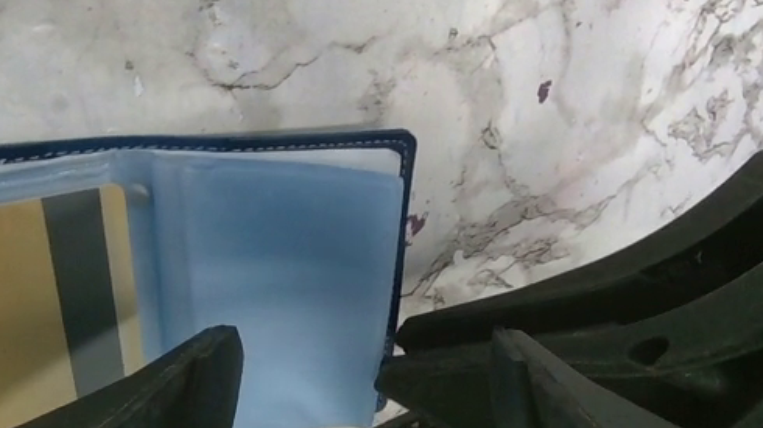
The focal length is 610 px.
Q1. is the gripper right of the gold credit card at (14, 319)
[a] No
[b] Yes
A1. b

